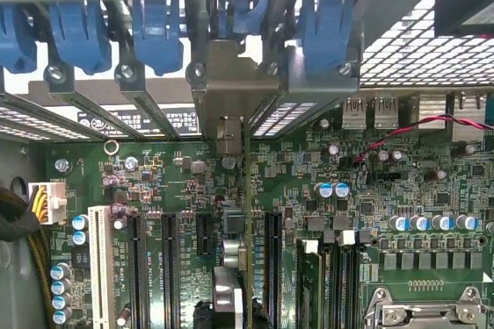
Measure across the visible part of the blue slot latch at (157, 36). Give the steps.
Real span: about 1.1 cm
Edges: (133, 39), (179, 34)
Span in pixels = sqrt((179 - 133)^2 + (39 - 34)^2) = 46 px
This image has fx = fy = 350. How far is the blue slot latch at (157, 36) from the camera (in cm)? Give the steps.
Distance from the camera = focal length * real span / span in pixels = 350 * 1.1 / 46 = 8.4 cm
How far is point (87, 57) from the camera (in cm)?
8.8
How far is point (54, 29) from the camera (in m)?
0.083
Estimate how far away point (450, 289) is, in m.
0.211
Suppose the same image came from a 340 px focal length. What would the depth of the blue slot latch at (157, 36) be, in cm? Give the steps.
Distance from the camera = focal length * real span / span in pixels = 340 * 1.1 / 46 = 8.1 cm
